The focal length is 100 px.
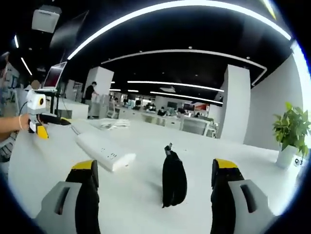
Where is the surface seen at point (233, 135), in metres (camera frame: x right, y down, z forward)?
(1.746, 0.421, 1.765)

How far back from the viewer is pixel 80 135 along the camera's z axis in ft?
0.928

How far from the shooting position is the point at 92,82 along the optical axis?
375.0 cm

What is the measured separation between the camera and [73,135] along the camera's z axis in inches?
12.54

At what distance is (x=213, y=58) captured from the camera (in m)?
2.288

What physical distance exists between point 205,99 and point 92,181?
210.36 inches

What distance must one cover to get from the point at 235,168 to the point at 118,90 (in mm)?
5680

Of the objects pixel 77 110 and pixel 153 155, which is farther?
pixel 77 110

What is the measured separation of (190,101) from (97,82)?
4.541 meters

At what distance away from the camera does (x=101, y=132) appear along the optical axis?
0.480 metres

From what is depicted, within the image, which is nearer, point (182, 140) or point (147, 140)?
point (147, 140)

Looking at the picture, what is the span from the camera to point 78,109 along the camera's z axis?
1.665m

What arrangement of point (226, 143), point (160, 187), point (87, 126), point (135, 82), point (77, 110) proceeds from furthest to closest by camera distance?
point (135, 82) > point (77, 110) > point (226, 143) > point (87, 126) > point (160, 187)

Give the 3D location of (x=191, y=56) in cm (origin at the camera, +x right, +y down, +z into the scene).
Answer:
(112.1, -182.8, 260.8)

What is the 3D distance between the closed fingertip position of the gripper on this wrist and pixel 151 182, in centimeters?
11.9

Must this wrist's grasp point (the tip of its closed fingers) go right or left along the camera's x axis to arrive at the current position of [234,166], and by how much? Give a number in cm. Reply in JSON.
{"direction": "right", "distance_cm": 6.0}

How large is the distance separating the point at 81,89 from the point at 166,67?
4309 mm

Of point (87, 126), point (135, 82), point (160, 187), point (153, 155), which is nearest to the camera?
point (160, 187)

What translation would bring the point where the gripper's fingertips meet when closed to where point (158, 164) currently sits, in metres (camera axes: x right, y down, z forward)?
(0.000, 0.091, 0.164)

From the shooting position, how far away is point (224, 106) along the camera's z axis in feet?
6.771

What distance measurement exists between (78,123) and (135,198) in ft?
1.904

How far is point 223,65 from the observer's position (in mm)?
2335

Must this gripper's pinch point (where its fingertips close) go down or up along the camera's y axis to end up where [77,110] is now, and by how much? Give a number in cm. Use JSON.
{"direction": "up", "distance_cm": 18.4}

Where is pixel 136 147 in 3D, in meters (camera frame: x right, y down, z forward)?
(-0.075, 0.122, 0.393)

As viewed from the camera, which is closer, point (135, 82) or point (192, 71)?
point (192, 71)

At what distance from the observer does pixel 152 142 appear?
49.9cm

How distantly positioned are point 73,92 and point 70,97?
12.36 inches
